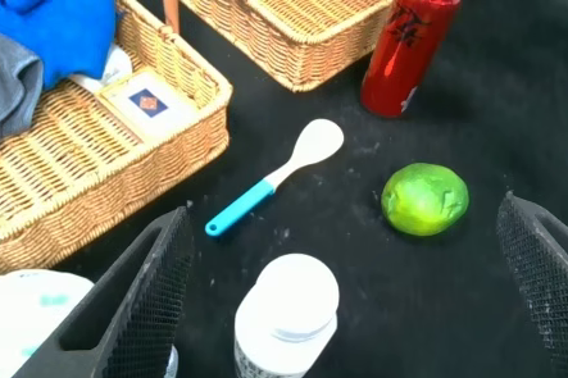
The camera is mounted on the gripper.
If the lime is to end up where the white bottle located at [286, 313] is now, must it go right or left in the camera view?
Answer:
left
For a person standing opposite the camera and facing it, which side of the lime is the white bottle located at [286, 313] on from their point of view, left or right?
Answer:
right
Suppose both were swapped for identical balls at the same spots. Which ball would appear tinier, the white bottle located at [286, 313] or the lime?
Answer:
the lime
